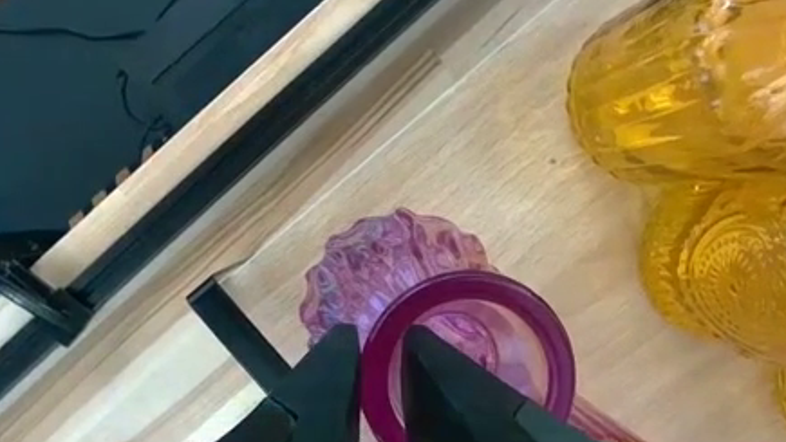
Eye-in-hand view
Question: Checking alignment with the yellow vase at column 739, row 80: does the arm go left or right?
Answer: Right.

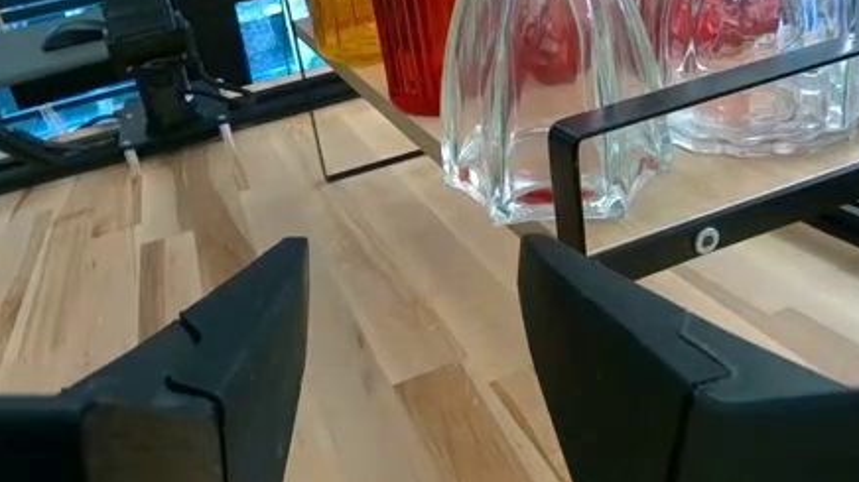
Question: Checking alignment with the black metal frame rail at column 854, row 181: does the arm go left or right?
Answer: Right.

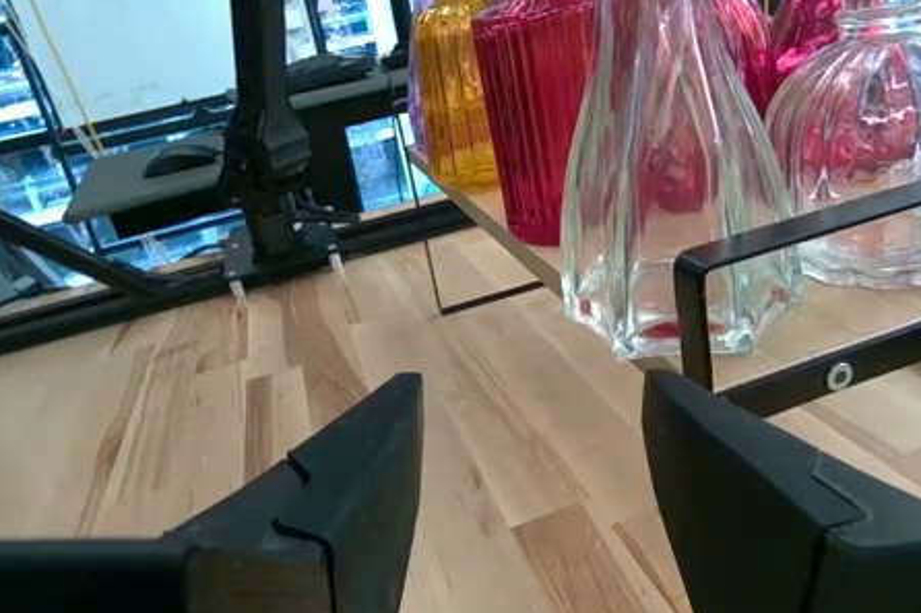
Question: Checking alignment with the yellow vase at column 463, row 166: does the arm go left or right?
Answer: Left.

